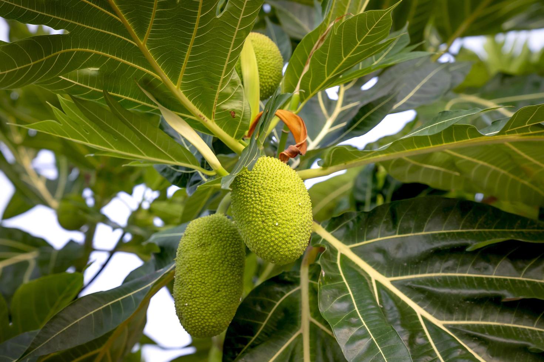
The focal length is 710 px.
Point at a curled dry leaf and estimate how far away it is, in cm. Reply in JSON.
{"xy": [294, 129], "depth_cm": 99.2}
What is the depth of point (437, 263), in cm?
104.0
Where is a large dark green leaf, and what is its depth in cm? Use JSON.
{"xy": [116, 132], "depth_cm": 95.8}
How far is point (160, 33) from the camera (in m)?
0.903
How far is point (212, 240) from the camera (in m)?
0.975
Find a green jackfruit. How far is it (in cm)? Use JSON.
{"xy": [209, 276], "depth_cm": 94.9}
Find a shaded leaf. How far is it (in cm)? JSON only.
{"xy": [42, 300], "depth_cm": 127.6}
